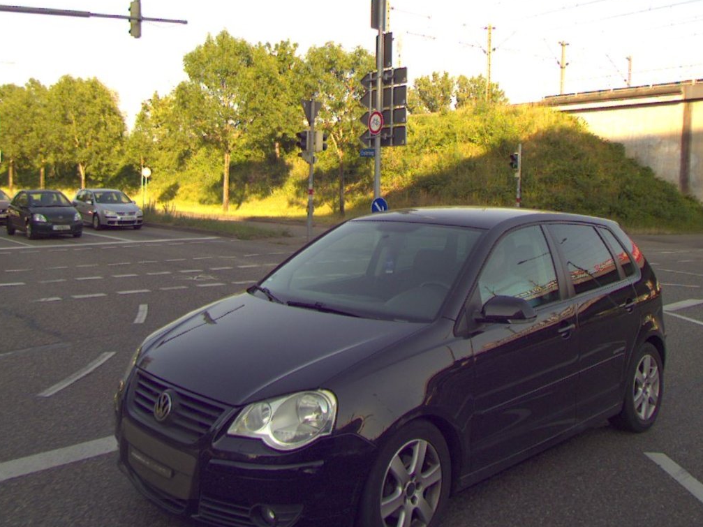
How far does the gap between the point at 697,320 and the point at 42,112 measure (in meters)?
55.8

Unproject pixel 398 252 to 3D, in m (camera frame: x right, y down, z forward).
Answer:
(0.33, -0.08, 5.02)

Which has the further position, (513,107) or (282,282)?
(513,107)

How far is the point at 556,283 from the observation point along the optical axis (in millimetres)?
4190

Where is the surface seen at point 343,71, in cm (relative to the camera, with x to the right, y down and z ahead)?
(-38, -854, 3155)

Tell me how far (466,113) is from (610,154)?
33.4ft

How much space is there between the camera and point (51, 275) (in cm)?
1210

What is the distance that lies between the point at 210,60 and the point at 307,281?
35290 mm

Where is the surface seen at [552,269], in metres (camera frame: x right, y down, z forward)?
(1.19, 0.02, 4.28)

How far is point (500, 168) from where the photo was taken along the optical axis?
35342 millimetres

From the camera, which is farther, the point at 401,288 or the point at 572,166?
the point at 572,166

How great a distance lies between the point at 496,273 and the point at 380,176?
122ft

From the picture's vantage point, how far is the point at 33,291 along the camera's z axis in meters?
10.2

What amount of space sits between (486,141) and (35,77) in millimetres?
48486

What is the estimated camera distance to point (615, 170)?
116ft

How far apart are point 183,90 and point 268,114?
5.09m

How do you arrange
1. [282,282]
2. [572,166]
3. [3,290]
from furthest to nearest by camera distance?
[572,166], [3,290], [282,282]

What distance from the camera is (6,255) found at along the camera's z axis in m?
15.6

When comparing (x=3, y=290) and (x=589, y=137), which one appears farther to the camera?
(x=589, y=137)

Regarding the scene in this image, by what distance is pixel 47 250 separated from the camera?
666 inches

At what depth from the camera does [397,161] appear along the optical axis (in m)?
41.6

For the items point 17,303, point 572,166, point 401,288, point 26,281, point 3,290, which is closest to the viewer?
point 401,288

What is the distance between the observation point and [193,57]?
38225 mm
